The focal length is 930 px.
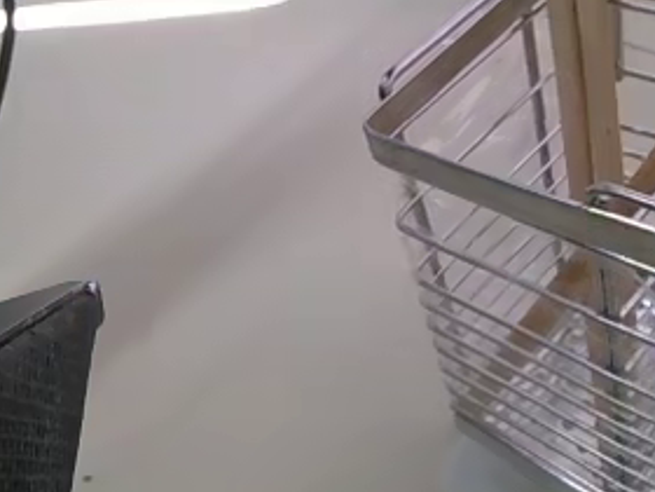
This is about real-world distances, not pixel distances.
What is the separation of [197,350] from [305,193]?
9.6 cm

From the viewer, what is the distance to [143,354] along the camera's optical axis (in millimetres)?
379

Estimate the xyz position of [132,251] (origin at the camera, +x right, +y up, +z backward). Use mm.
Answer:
(-91, -3, -428)

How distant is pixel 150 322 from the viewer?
1.287 ft

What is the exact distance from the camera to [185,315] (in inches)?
15.36

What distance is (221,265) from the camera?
1.336ft

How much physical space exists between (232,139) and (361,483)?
219mm

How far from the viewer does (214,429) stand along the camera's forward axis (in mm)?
344

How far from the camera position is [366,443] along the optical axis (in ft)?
1.063

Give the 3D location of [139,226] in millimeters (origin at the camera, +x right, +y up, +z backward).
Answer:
(-90, 10, -442)

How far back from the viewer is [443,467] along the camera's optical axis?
31.0cm

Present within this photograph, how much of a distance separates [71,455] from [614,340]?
159 millimetres

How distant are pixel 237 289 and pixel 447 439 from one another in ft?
0.394

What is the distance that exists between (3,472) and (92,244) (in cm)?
37.8

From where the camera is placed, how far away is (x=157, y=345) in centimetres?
38.1

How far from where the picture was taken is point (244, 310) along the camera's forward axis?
0.384 meters

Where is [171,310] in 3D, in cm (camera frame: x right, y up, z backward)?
(-6.6, -2.7, -39.4)
